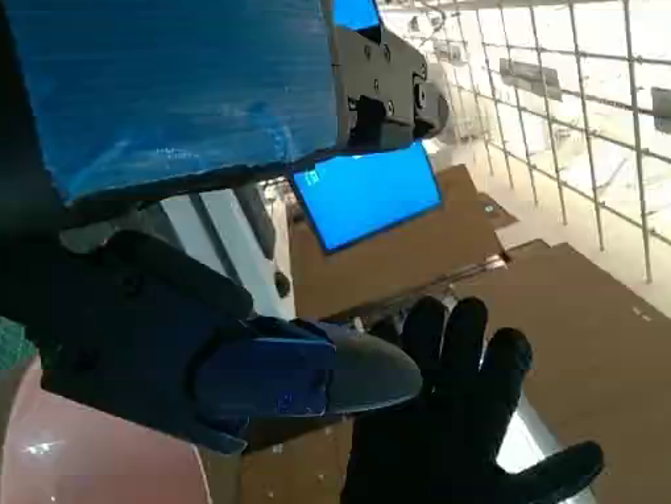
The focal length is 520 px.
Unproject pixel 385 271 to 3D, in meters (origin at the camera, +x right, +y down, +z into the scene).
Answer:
(0.308, 0.116, 3.170)

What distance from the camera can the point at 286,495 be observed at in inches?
85.67

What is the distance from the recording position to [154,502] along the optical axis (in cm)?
27.9

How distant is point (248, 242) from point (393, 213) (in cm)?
40.4

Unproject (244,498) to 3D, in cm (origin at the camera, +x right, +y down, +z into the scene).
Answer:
(-39.1, 105.9, 223.4)

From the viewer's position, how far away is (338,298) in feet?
10.336

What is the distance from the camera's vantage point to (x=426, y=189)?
1.332 m

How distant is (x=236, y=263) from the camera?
1132 millimetres

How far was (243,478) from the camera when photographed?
7.638 feet

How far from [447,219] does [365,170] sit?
6.585 feet

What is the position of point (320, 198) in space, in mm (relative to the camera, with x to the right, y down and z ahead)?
(-35, -132, 1277)

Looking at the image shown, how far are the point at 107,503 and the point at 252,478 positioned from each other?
2.225 m

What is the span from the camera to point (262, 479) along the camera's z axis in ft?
7.483

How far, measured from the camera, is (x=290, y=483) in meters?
2.225

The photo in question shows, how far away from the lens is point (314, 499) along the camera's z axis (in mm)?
2136
